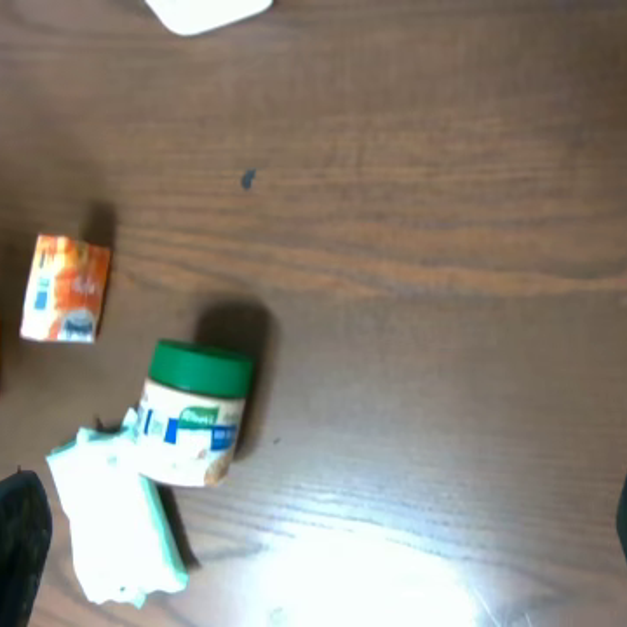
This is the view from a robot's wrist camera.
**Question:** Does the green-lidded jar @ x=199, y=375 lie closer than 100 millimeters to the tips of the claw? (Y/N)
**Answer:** N.

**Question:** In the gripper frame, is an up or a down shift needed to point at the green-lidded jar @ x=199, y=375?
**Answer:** Down.

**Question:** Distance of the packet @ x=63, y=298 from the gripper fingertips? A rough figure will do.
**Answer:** 362 millimeters.

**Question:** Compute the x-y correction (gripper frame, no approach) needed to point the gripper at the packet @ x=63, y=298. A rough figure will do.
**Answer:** 188 millimeters left; 88 millimeters down.

